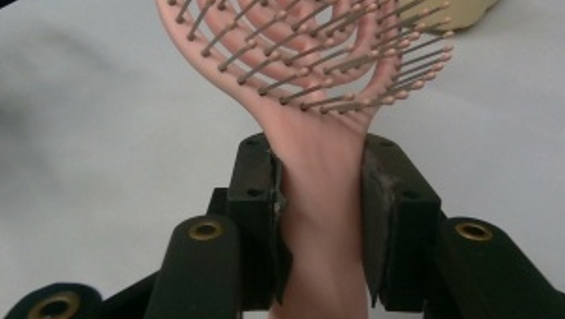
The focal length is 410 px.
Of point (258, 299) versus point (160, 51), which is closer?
point (258, 299)

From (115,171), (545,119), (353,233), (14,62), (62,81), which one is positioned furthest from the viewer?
(14,62)

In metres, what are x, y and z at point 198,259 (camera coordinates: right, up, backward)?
(-0.013, -0.016, -0.064)

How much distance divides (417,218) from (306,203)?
0.024 meters

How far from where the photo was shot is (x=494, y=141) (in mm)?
204

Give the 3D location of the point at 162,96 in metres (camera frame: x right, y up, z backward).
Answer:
(-0.084, 0.044, -0.283)

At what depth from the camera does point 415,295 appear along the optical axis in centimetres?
7.6

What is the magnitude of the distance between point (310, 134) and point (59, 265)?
0.184 meters

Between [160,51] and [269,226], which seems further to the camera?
[160,51]

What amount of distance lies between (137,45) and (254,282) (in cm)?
30.7

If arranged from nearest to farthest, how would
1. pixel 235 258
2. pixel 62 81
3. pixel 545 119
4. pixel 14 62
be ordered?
1. pixel 235 258
2. pixel 545 119
3. pixel 62 81
4. pixel 14 62

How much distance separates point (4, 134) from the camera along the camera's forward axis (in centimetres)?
29.1

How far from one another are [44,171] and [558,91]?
0.997ft

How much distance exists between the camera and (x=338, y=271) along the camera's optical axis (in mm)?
87

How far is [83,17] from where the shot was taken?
0.391m

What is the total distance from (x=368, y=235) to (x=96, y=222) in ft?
0.595

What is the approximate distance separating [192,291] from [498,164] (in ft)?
0.594

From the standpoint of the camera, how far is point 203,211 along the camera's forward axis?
0.212 metres

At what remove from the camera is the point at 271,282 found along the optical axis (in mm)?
76

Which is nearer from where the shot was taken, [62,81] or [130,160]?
[130,160]

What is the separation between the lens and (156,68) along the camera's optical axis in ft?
1.008

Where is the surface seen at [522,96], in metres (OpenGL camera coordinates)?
(0.129, 0.034, -0.219)

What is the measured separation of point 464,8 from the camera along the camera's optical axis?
0.803 ft
